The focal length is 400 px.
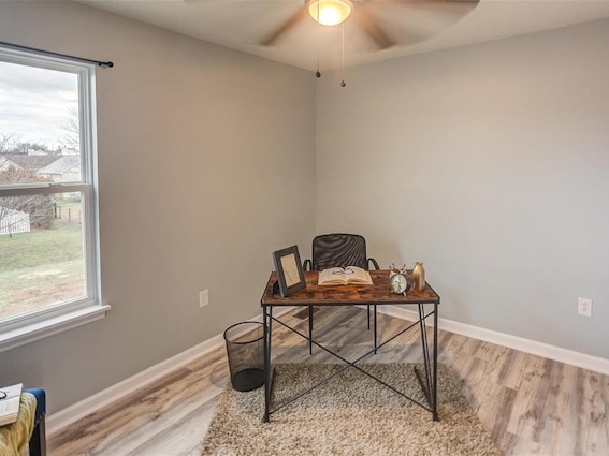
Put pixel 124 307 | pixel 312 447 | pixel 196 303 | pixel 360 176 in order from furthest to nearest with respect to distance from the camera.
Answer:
pixel 360 176 > pixel 196 303 > pixel 124 307 > pixel 312 447

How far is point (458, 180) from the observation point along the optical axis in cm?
312

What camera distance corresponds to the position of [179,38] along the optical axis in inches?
103

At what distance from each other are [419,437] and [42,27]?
2759mm

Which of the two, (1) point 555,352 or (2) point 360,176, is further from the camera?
(2) point 360,176

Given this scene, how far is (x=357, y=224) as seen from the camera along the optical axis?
3.75 meters

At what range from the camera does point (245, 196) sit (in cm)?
321

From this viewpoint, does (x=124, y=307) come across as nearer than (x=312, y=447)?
No

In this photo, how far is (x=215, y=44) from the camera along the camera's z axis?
9.28ft

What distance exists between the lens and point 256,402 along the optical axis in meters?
2.31

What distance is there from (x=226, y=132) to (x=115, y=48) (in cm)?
91

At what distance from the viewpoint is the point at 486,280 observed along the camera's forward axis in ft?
10.1

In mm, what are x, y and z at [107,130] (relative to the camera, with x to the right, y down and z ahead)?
(-1109, -552, 2276)

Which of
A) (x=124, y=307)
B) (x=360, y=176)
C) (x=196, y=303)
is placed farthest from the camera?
(x=360, y=176)

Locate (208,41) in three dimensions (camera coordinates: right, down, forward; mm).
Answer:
(-659, -1292, 2774)

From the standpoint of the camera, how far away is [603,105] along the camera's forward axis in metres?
2.48

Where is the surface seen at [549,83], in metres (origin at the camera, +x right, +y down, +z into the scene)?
(1.64, -0.97, 2.65)

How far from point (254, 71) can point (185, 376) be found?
2307 millimetres

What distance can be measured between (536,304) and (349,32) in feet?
7.56

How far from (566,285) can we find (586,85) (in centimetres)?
133

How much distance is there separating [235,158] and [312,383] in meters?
1.72

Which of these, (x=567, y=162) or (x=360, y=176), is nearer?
(x=567, y=162)

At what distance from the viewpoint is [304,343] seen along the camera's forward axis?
10.1 feet
